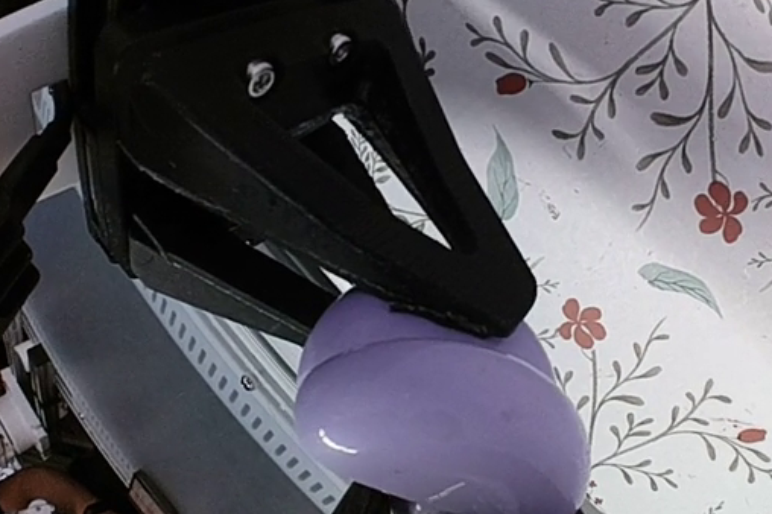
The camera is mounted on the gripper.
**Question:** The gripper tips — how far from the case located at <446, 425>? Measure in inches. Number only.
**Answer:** 1.5

